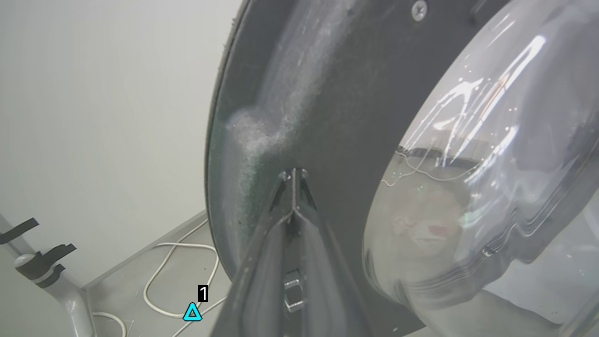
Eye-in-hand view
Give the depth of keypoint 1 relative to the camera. 26.6 inches
